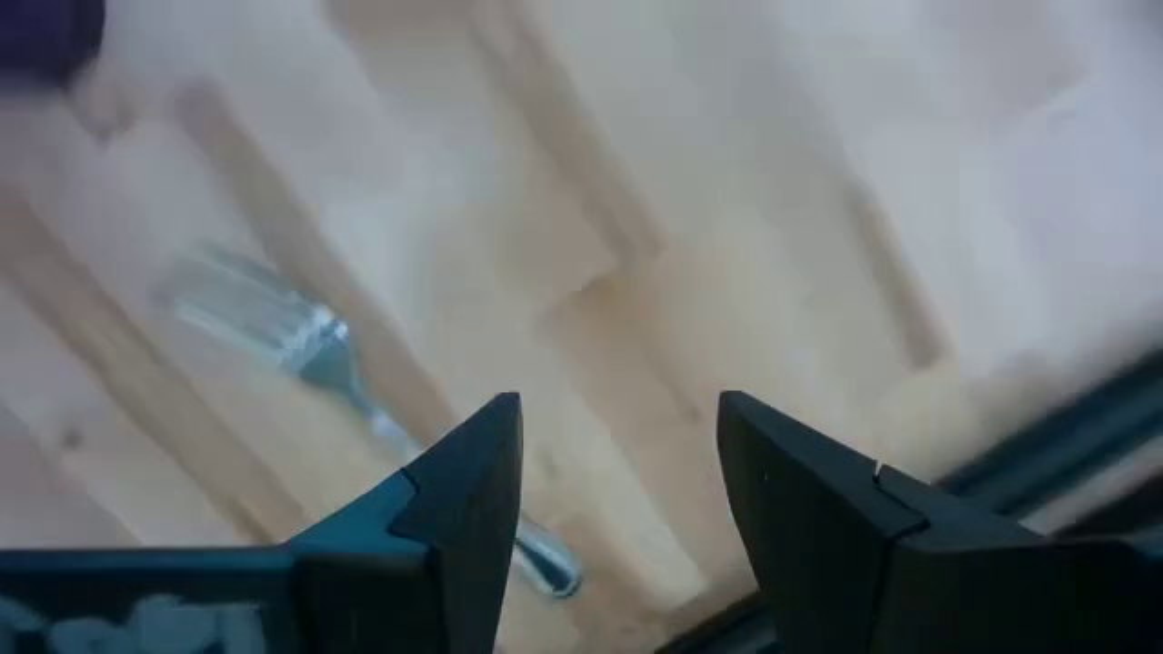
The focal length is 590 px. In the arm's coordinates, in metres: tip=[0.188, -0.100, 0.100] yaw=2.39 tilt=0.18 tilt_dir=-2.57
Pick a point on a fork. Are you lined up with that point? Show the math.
Fork: pixel (300, 336)
Spot straight below the gripper: (593, 316)
Error right in the picture ≈ -0.107 m
Error up in the picture ≈ -0.006 m
Picture right, in the arm's axes = (cos(yaw), sin(yaw)) = (cos(2.39), sin(2.39)) = (-0.731, 0.683)
Picture up, in the arm's axes = (-sin(yaw), cos(yaw)) = (-0.683, -0.731)
Move = error right × picture right + error up × picture up = -0.107 × (-0.731, 0.683) + (-0.006) × (-0.683, -0.731) = (0.082, -0.069) m
New position = tip + move = (0.188, -0.100) + (0.082, -0.069) = (0.270, -0.169) m
Length of the move = √(0.082² + (-0.069)²) = 0.107 m
Lined up (within 0.02 m)? 0.107 ≥ 0.02, so no
